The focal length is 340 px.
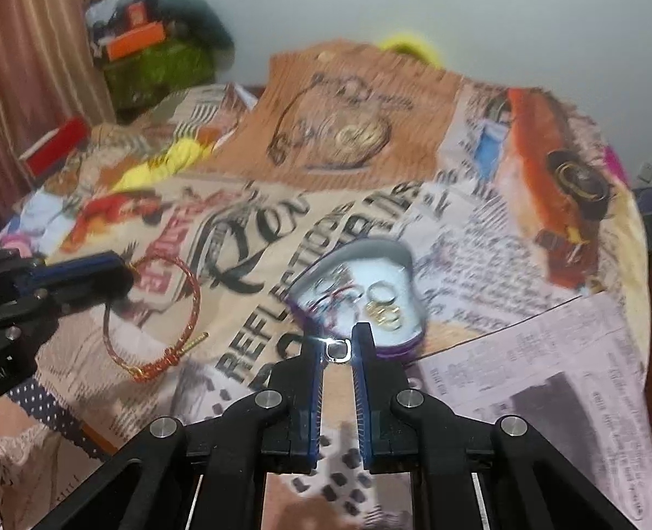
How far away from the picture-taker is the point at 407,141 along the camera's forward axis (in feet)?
1.577

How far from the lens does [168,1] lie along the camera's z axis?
3.392 ft

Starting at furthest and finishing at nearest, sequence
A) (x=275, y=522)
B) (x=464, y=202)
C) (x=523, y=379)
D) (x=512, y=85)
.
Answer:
1. (x=512, y=85)
2. (x=464, y=202)
3. (x=523, y=379)
4. (x=275, y=522)

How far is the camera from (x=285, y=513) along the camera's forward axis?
152 mm

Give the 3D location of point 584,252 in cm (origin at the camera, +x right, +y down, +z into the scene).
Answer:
(38.3, -1.5, 39.4)

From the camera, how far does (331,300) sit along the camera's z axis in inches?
9.45

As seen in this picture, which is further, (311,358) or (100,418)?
(100,418)

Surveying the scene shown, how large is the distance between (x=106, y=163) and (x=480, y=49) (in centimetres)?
133.5

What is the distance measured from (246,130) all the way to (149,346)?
48.6 cm

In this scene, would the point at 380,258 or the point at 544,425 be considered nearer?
the point at 544,425

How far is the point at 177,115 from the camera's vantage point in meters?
0.952

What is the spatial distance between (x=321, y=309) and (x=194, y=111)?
0.971m

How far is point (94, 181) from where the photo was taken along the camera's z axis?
70.4 centimetres

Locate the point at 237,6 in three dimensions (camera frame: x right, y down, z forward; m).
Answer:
(-0.426, -1.218, 1.216)

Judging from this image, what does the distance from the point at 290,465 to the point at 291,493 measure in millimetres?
132

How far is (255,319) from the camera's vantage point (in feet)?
0.807

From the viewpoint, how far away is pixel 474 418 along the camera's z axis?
18.8 cm

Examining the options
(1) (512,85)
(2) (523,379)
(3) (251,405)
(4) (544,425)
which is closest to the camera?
(3) (251,405)

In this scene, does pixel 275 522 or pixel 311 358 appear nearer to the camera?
pixel 311 358

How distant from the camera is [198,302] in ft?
0.863

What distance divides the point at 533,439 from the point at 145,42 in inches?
64.70

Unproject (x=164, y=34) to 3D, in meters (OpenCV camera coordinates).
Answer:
(-0.720, -1.005, 1.101)

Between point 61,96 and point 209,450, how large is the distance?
191.1 centimetres
